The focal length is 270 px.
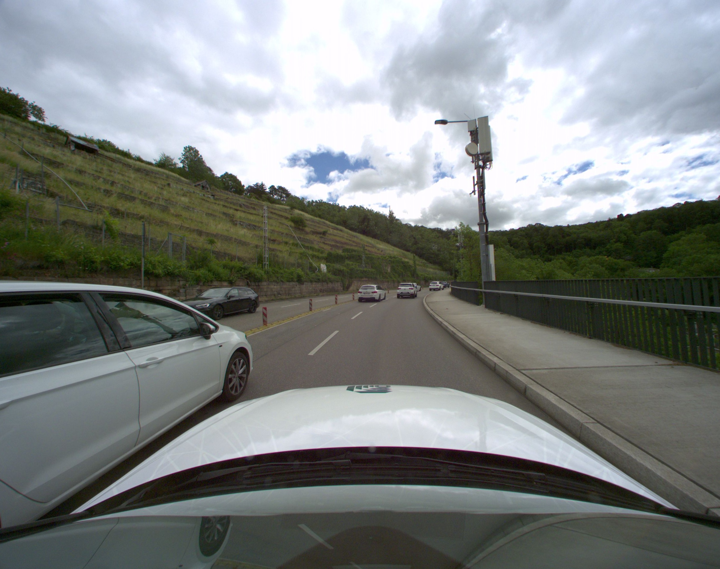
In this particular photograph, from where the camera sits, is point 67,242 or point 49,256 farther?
point 67,242

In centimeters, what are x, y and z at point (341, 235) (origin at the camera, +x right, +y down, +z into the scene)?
(-635, -1270, 7252)

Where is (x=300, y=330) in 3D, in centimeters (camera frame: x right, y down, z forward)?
(-216, 158, 901)

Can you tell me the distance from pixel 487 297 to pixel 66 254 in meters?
17.1

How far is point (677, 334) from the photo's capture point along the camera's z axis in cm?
420

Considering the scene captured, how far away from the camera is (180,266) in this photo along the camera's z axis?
1567 centimetres

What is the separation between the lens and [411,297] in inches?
1097

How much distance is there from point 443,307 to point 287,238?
3669 cm

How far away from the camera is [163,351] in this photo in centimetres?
237

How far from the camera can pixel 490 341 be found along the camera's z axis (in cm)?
626

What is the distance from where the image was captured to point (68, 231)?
1113 centimetres

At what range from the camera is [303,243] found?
156 feet

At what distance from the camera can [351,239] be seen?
73380 millimetres

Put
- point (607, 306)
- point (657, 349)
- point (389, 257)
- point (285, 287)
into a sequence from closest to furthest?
point (657, 349), point (607, 306), point (285, 287), point (389, 257)

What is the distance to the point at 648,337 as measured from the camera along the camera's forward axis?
15.3 ft

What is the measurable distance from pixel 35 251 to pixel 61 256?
0.59 m

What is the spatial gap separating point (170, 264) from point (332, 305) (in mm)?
9638

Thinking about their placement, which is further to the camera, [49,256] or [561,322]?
[49,256]

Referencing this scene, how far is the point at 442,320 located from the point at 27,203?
15578 mm

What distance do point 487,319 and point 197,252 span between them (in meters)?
17.9

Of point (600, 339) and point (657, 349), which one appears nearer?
point (657, 349)

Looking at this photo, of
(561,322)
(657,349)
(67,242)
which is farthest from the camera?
(67,242)

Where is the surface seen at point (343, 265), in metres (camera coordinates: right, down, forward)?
(-3.84, -3.07, 48.01)
